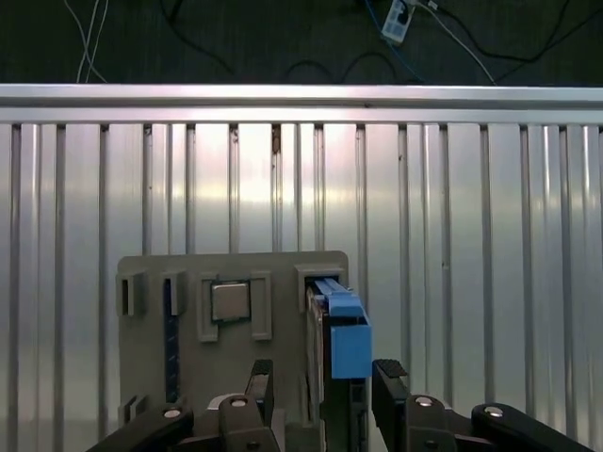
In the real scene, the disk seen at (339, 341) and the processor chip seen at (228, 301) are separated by 161 mm, point to point.
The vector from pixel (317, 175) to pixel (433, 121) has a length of 123 mm.
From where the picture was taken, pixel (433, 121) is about 357 mm away.
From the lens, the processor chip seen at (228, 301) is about 326 mm away.
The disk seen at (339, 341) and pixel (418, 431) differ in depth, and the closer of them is pixel (418, 431).
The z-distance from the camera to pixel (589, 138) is 361 mm.
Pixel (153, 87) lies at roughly 347 mm from the camera.
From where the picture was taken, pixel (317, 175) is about 353 mm away.
